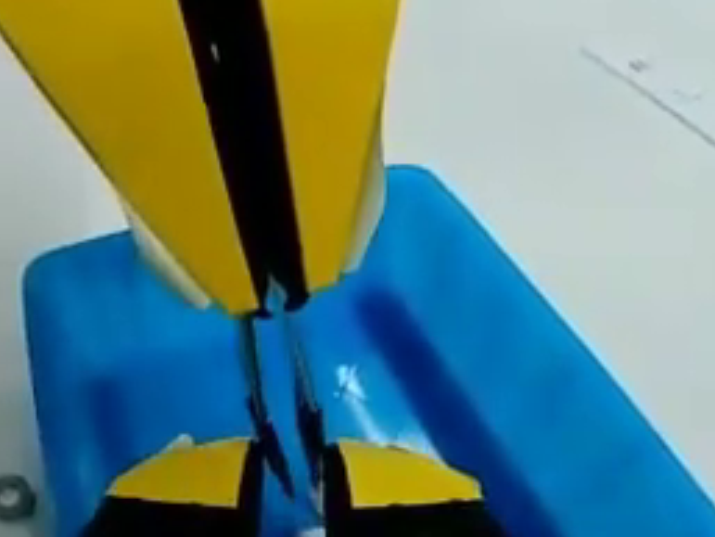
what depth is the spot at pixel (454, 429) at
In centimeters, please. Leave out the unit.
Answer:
16.9
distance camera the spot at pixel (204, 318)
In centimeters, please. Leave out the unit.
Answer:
17.6
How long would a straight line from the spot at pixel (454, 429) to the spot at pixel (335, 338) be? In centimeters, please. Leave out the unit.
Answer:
5.0
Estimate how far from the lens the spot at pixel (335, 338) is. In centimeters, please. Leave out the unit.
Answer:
19.2
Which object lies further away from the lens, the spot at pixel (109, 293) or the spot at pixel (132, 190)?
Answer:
spot at pixel (109, 293)
